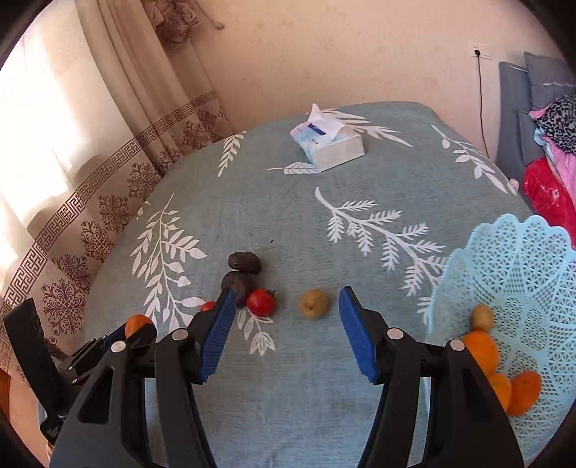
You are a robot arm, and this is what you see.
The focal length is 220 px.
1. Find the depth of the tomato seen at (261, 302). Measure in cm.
21.3 cm
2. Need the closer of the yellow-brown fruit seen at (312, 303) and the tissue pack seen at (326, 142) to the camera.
the yellow-brown fruit
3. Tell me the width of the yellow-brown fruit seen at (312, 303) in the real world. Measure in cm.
3.0 cm
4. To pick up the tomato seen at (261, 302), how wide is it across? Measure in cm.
3.1 cm
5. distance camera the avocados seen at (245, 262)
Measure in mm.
244 mm
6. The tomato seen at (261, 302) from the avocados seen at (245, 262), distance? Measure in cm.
5.3 cm
